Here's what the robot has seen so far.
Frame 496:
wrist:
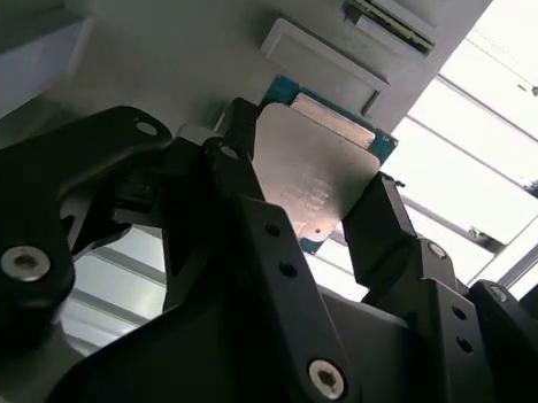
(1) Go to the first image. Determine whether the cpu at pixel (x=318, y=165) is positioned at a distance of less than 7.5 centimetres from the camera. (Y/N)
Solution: N.
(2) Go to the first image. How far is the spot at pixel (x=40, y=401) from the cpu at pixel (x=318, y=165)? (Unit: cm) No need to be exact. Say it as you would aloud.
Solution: Ten centimetres.
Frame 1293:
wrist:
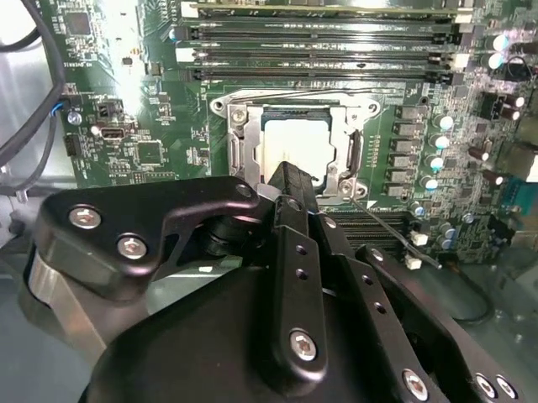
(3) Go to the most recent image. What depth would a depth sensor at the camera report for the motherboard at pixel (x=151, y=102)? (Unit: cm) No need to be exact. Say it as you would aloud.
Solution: Twenty centimetres.
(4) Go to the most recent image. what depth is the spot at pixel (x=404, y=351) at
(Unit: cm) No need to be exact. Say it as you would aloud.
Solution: Seven centimetres.
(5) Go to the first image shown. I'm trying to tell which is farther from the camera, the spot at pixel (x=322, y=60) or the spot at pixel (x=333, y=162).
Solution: The spot at pixel (x=322, y=60).
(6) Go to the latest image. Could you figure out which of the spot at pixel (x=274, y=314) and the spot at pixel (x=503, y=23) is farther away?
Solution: The spot at pixel (x=503, y=23).
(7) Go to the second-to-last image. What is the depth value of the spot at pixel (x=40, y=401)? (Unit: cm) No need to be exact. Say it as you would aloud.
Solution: Six centimetres.
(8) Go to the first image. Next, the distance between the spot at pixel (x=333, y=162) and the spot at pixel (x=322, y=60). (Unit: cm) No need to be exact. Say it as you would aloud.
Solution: Seven centimetres.
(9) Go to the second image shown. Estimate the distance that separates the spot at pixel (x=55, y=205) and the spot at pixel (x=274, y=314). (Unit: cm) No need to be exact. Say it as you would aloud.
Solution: Five centimetres.
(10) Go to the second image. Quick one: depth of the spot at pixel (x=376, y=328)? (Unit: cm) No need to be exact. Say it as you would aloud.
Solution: Eight centimetres.
